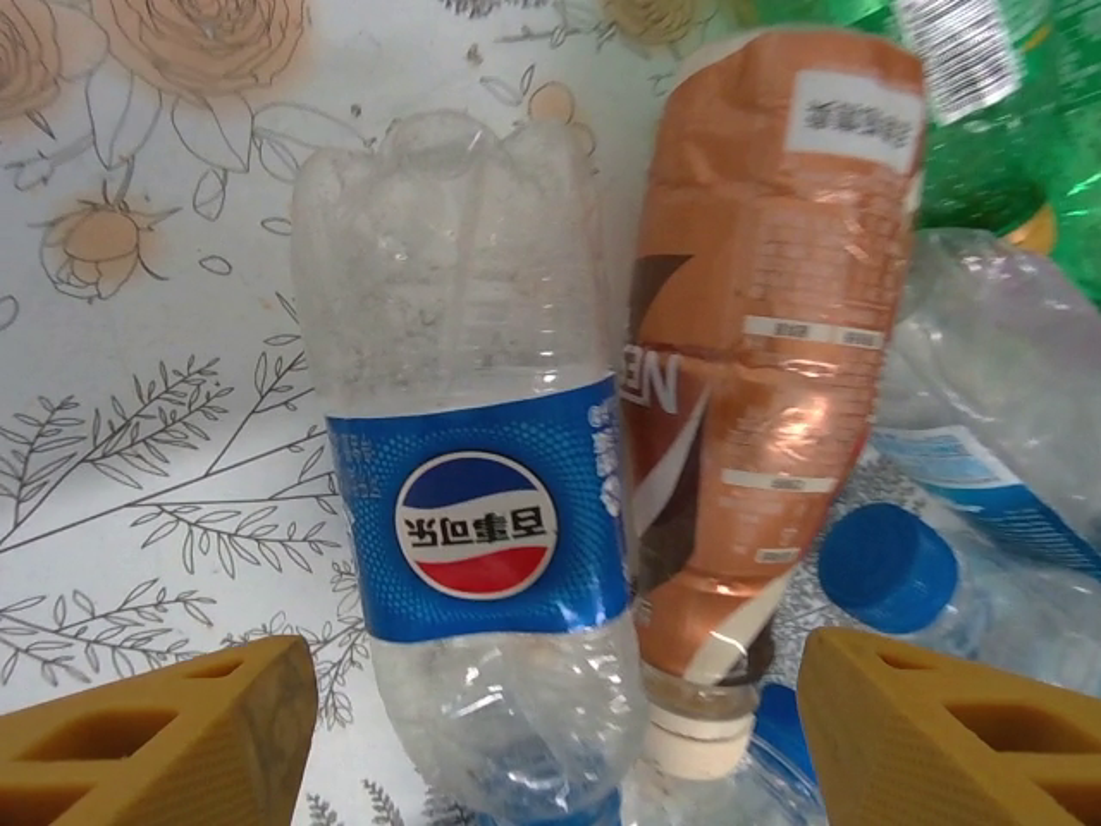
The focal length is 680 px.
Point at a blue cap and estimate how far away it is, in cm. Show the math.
Location: (888, 568)
Opposite edges: (851, 614), (924, 523)
Size in the image = √((924 − 851)² + (614 − 523)²) = 117 px
Physical size ≈ 3.0 cm
Depth = focal length × physical size ÷ size in the image = 680 × 3.0 ÷ 117 = 17.4 cm
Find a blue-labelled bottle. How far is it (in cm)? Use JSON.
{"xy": [449, 284], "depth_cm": 10.6}
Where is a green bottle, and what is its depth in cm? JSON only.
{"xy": [988, 52], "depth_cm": 14.4}
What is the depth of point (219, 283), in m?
0.14
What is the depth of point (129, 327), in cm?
13.7
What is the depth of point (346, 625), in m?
0.16
